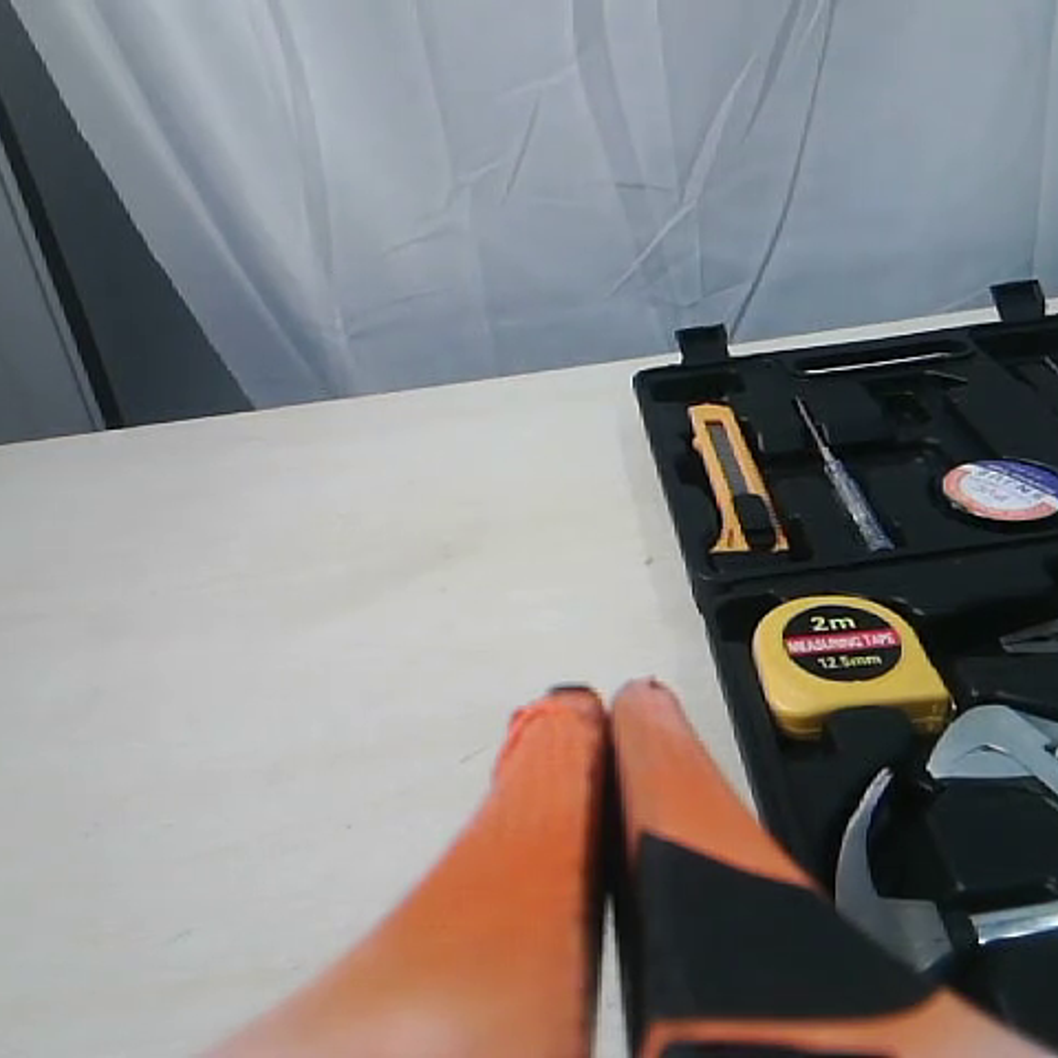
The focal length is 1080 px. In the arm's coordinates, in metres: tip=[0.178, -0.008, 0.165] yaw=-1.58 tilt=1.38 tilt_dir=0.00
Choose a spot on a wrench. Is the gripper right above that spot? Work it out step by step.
Wrench: at (1039, 761)
Spot straight below the gripper: below the picture
Error right in the picture ~ 0.129 m
Error up in the picture ~ 0.159 m
Picture right, in the arm's axes = (cos(yaw), sin(yaw)) = (cos(-1.58), sin(-1.58)) = (-0.009, -1.000)
Picture up, in the arm's axes = (-sin(yaw), cos(yaw)) = (1.000, -0.009)
Move = error right * picture right + error up * picture up = 0.129 * (-0.009, -1.000) + 0.159 * (1.000, -0.009) = (0.158, -0.130) m
Goal = tip + move = (0.178, -0.008) + (0.158, -0.130) = (0.336, -0.138) m
Length of the move = sqrt(0.158**2 + (-0.130)**2) = 0.205 m
Lined up (within 0.02 m)? 0.205 >= 0.02, so no
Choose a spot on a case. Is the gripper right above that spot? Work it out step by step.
Case: at (671, 430)
Spot straight below the gripper: below the picture
Error right in the picture ~ 0.029 m
Error up in the picture ~ 0.404 m
Picture right, in the arm's axes = (cos(yaw), sin(yaw)) = (cos(-1.58), sin(-1.58)) = (-0.009, -1.000)
Picture up, in the arm's axes = (-sin(yaw), cos(yaw)) = (1.000, -0.009)
Move = error right * picture right + error up * picture up = 0.029 * (-0.009, -1.000) + 0.404 * (1.000, -0.009) = (0.404, -0.033) m
Goal = tip + move = (0.178, -0.008) + (0.404, -0.033) = (0.582, -0.041) m
Length of the move = sqrt(0.404**2 + (-0.033)**2) = 0.405 m
Lined up (within 0.02 m)? 0.405 >= 0.02, so no
